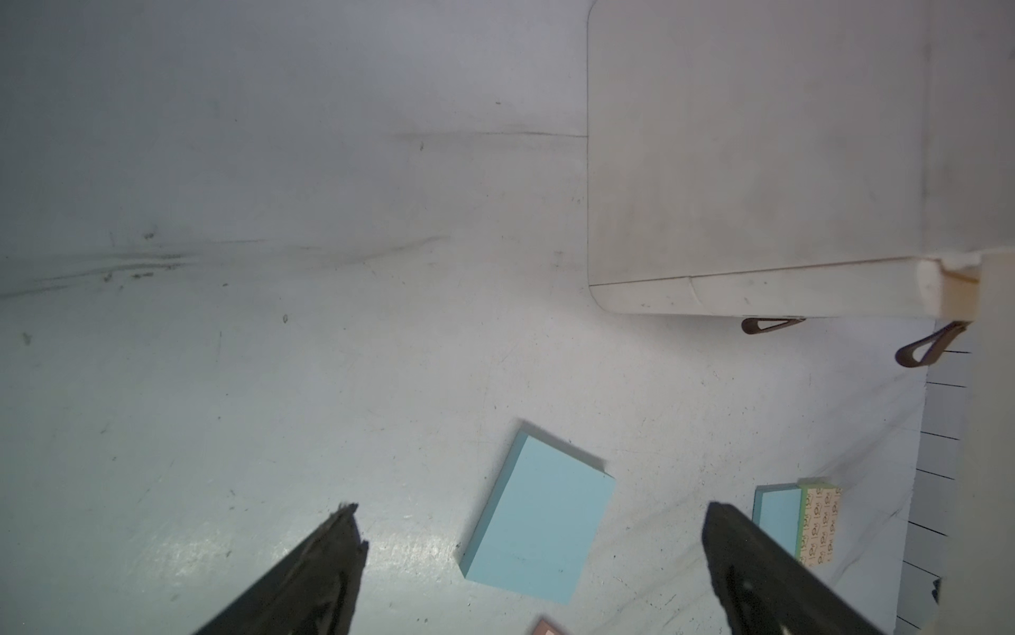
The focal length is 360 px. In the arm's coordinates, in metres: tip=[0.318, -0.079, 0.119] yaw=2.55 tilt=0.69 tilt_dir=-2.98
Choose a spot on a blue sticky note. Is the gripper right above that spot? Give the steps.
Blue sticky note: at (526, 552)
Where the gripper would land: (420, 419)
Offset right in the image ≈ 0.059 m
Offset up in the image ≈ -0.079 m
Image right, in the arm's axes = (cos(yaw), sin(yaw)) = (cos(2.55), sin(2.55)) = (-0.830, 0.558)
Image up, in the arm's axes = (-sin(yaw), cos(yaw)) = (-0.558, -0.830)
Move = offset right × image right + offset up × image up = 0.059 × (-0.830, 0.558) + (-0.079) × (-0.558, -0.830) = (-0.005, 0.098) m
New position = tip + move = (0.318, -0.079) + (-0.005, 0.098) = (0.313, 0.019) m
Length of the move = √((-0.005)² + 0.098²) = 0.098 m
Lined up (within 0.02 m)? 0.098 ≥ 0.02, so no
